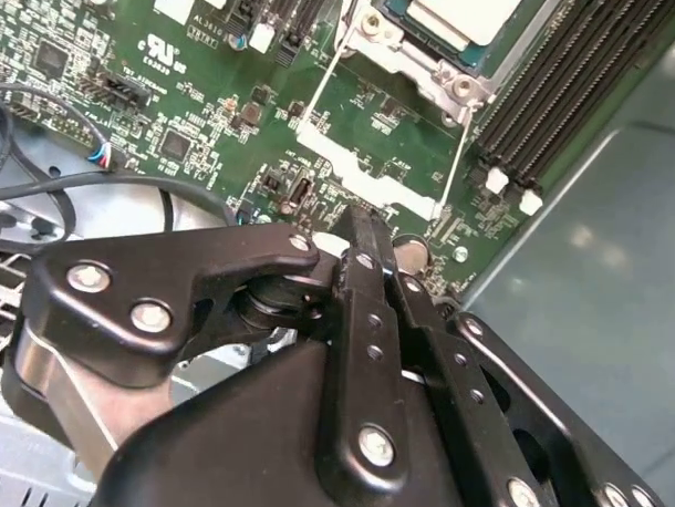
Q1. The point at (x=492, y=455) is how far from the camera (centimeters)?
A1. 7.1 cm

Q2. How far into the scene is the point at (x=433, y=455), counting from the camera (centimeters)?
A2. 7.4 cm

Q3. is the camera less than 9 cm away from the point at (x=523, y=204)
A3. No

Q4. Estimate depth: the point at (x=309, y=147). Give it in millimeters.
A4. 204 mm

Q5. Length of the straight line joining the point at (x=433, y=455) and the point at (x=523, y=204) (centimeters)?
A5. 15.7 cm

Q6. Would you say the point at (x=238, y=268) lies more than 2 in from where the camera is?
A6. Yes

